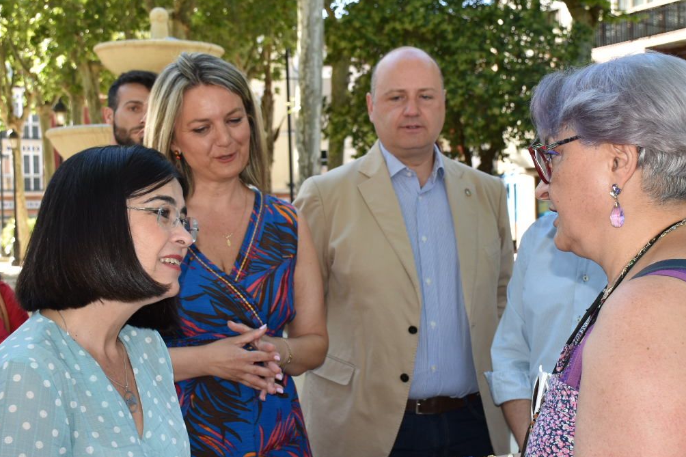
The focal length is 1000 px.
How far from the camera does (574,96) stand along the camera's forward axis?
6.86 ft

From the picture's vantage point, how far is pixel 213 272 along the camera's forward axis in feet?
11.2

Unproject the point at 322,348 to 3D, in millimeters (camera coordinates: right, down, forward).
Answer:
(-76, 438, 3660)

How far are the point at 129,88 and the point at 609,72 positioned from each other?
4.02m

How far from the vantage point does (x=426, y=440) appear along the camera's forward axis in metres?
4.21

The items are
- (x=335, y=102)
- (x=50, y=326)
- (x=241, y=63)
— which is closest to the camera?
(x=50, y=326)

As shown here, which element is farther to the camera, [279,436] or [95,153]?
[279,436]

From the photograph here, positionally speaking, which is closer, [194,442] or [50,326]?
[50,326]

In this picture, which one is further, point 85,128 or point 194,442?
point 85,128

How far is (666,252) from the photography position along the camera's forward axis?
6.43ft

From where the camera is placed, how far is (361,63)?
882 inches

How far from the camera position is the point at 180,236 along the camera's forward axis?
105 inches

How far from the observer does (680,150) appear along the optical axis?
78.3 inches

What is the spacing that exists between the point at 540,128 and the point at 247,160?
69.0 inches

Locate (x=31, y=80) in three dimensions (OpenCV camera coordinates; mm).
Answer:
(-10573, -5027, 33985)

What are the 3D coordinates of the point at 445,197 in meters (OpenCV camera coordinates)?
(0.48, -0.14, 4.63)

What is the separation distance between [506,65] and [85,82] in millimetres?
12546

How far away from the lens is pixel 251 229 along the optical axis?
11.8ft

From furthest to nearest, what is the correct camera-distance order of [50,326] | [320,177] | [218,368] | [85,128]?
[85,128] → [320,177] → [218,368] → [50,326]

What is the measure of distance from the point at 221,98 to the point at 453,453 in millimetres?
1799

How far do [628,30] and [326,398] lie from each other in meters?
32.1

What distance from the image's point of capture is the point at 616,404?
1752 mm

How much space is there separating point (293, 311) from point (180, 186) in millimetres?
1016
